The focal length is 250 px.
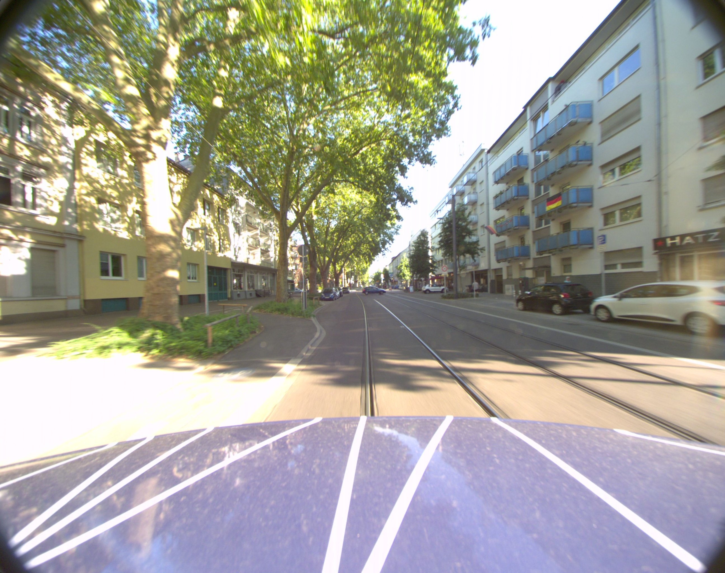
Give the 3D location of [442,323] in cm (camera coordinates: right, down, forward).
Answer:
(346, 149, 1118)

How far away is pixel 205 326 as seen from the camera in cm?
952

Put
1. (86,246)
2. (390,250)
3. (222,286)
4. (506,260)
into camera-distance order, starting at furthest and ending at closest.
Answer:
(390,250)
(222,286)
(506,260)
(86,246)

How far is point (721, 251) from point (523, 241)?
15.5 metres

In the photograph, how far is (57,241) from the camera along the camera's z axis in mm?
13945

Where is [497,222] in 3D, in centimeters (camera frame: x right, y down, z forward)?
(1573, -779, 2995)

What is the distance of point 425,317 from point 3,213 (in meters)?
20.8

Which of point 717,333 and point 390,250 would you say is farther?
point 390,250

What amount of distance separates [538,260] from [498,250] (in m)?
7.14

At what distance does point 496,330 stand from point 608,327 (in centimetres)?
405

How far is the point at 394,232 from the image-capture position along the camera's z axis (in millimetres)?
55398

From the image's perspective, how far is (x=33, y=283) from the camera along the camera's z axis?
43.0ft

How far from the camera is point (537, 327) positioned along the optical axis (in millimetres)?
9689

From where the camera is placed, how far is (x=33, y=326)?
40.1 ft

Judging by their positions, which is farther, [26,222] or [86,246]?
[86,246]

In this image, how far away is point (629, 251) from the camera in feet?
47.9

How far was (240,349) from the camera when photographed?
735 cm

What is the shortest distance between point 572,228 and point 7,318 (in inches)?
1300

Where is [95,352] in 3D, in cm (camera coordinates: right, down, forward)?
(-639, 151, 606)

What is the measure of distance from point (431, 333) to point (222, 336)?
6.52 m

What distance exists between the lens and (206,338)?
7316mm

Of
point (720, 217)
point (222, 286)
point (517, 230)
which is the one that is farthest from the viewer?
point (222, 286)
